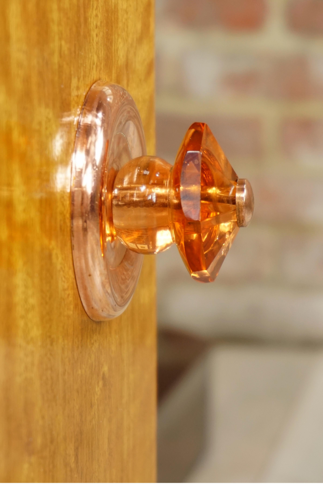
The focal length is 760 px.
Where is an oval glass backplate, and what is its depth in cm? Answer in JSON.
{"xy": [93, 199], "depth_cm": 21.6}
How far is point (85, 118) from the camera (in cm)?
21.8
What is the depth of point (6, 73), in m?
0.18
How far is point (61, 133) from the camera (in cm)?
20.8
